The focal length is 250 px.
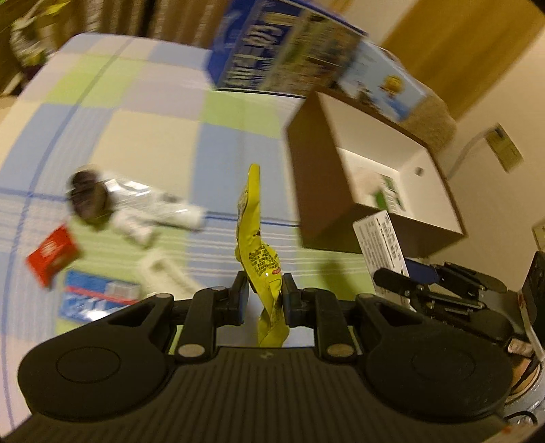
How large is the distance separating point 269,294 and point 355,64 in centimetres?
59.6

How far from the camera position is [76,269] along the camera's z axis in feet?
0.69

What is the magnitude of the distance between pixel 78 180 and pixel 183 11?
52.30 inches

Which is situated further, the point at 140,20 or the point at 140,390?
the point at 140,20

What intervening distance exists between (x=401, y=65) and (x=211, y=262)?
622mm

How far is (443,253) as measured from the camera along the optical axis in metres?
0.81

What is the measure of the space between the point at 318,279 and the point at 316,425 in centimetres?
31.3

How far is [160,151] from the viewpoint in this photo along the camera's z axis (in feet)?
1.07

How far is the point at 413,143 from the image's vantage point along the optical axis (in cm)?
50.3

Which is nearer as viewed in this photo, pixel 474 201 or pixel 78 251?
pixel 78 251

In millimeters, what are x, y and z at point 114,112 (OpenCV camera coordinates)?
(-233, -162, 320)

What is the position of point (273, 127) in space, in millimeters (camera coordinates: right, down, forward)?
(14, -167, 458)

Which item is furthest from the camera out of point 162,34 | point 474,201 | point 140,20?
point 162,34

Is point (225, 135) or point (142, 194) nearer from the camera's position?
point (142, 194)

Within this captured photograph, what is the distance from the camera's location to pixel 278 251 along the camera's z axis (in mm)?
336

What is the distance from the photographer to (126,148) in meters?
0.30

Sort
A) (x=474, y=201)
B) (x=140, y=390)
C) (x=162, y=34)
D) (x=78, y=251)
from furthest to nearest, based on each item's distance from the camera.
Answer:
(x=162, y=34) > (x=474, y=201) > (x=78, y=251) > (x=140, y=390)

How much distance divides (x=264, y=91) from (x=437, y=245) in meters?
0.47

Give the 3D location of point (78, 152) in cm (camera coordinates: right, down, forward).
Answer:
(-25.1, -8.7, 26.7)

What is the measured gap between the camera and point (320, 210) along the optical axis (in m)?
0.33

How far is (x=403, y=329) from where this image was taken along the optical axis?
6.4cm

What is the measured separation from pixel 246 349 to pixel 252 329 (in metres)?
0.22

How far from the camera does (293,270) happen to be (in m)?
0.33
